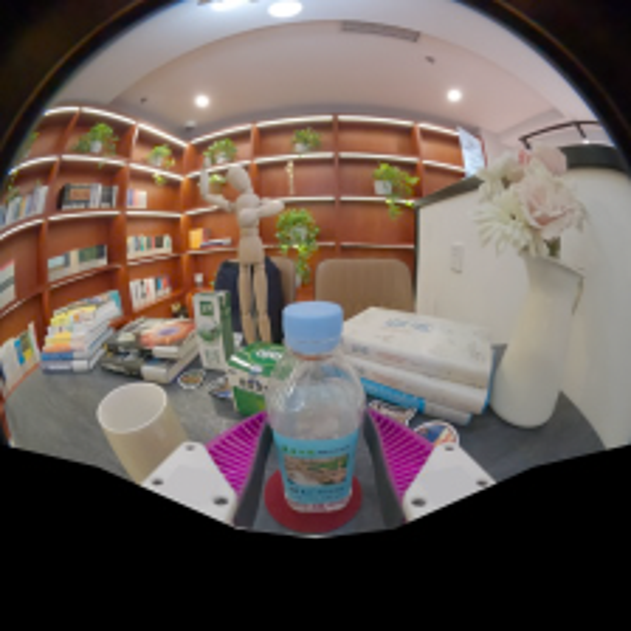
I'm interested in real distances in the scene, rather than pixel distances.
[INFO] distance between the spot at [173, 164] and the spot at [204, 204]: 0.63 metres
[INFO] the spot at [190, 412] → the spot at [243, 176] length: 0.34 metres
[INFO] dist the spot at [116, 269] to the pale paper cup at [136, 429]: 2.03 metres
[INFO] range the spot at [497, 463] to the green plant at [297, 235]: 2.19 metres
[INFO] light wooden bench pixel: not visible
